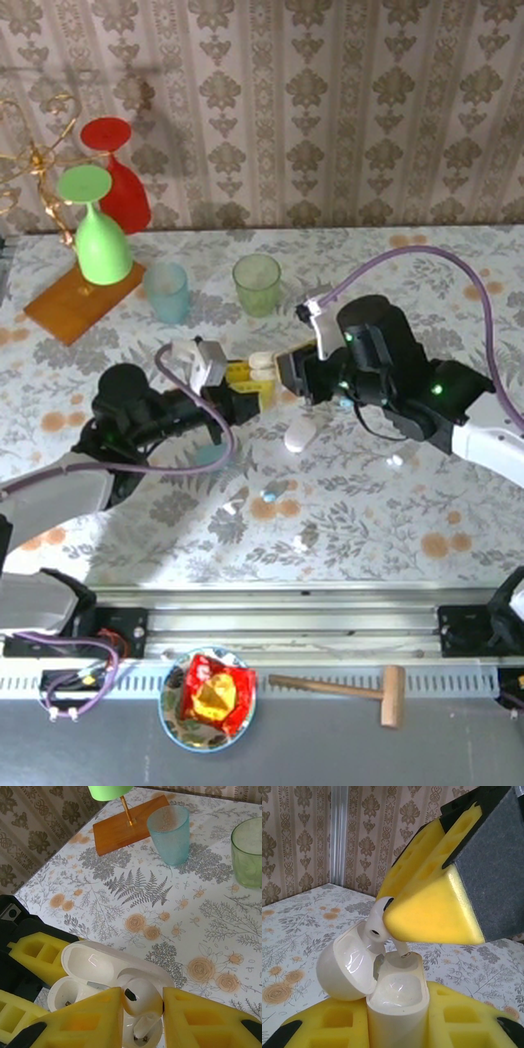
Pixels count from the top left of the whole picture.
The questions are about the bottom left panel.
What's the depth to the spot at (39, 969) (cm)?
12.4
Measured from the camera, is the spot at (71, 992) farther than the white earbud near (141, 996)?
Yep.
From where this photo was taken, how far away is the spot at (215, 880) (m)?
0.398
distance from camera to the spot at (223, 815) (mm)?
480
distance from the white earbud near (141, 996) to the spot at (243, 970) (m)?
0.277
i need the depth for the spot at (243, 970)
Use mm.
305
